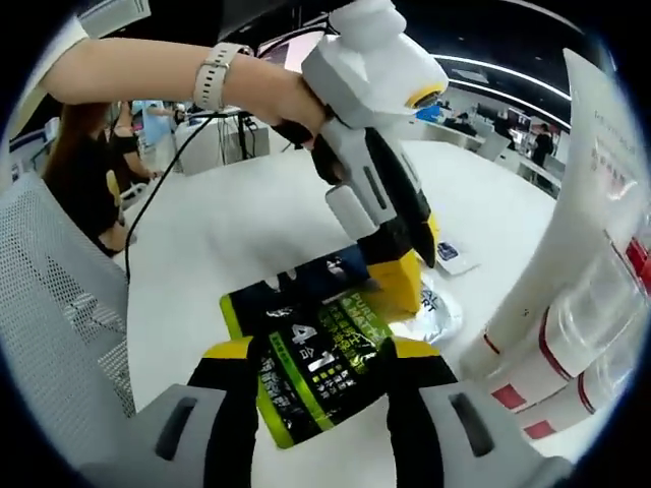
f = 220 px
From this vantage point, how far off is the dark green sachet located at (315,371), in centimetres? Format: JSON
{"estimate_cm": 10.4}

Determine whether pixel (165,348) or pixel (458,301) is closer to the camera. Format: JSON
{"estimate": "pixel (165,348)"}

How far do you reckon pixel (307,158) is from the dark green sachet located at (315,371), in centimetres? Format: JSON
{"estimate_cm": 41.9}

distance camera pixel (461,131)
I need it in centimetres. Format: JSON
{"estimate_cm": 175.1}

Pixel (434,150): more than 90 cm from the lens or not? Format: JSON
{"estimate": false}

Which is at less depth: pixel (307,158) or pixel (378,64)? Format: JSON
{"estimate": "pixel (378,64)"}

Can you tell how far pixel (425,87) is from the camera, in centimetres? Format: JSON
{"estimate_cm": 8.1}

